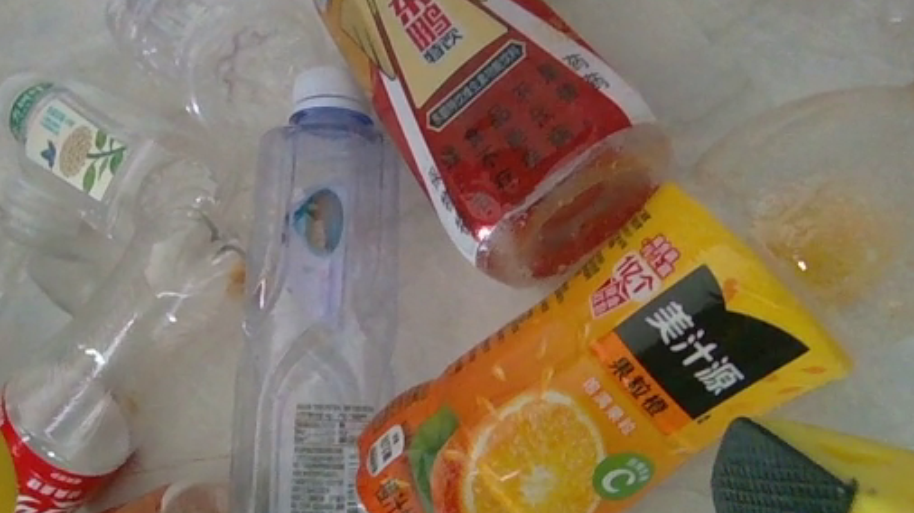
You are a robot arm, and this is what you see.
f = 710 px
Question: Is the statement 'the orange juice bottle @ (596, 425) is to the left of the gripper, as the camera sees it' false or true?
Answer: false

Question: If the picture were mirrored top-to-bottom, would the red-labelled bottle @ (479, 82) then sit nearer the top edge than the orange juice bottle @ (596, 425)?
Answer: no

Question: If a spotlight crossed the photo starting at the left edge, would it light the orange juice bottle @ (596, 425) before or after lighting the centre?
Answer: after

